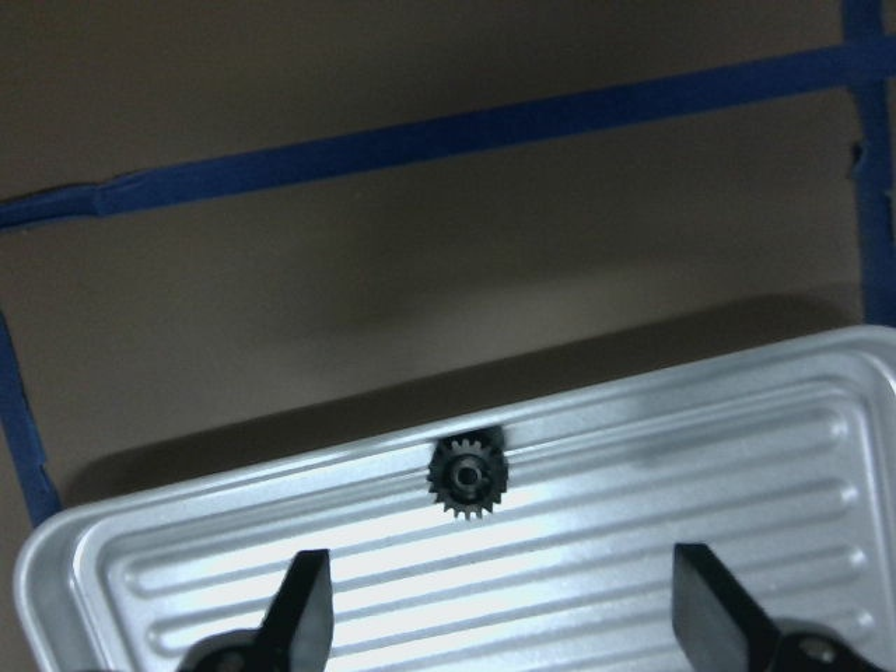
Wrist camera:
What lateral offset do the fingertips have to make up to be aligned with the metal tray at (657,559)?
A: right 5 cm
B: left 5 cm
Answer:
A
1 cm forward along the gripper axis — would that still leave it short of the metal tray at (657,559)?
A: No
B: Yes
Answer:
B
